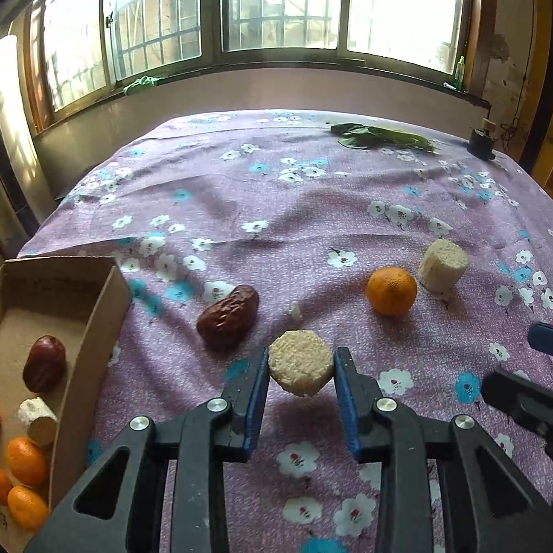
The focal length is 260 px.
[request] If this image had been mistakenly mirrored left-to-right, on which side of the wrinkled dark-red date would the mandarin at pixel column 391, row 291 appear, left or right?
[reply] left
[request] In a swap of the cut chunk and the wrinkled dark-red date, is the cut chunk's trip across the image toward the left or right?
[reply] left
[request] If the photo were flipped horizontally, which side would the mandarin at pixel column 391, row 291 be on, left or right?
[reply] left
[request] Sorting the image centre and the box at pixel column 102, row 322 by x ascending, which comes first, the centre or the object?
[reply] the object
